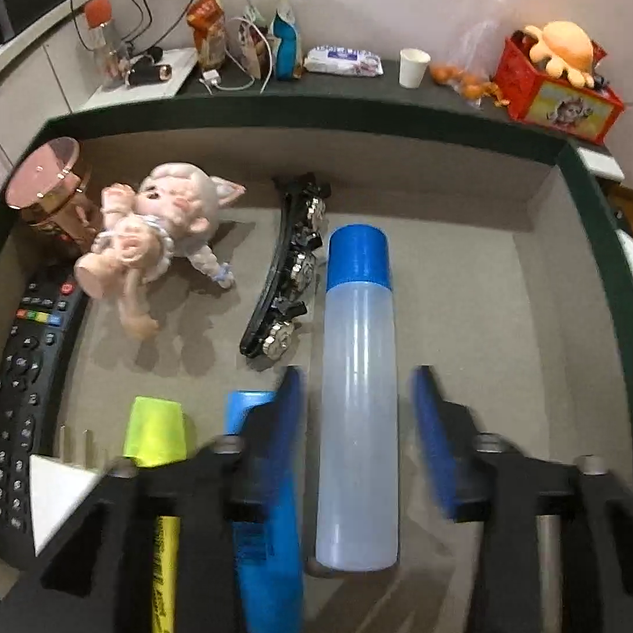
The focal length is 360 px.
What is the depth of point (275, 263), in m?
0.143
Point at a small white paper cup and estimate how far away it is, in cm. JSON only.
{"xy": [412, 67], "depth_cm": 74.0}
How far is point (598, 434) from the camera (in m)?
0.108
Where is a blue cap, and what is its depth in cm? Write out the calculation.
Pixel: (357, 246)
Edge pixels: (328, 257), (388, 256)
Size in pixels = sqrt((388 - 328)**2 + (257 - 256)**2) = 60 px
Physical size ~ 2.3 cm
Depth = focal length * physical size / size in pixels = 360 * 2.3 / 60 = 13.8 cm
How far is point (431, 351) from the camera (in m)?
0.144
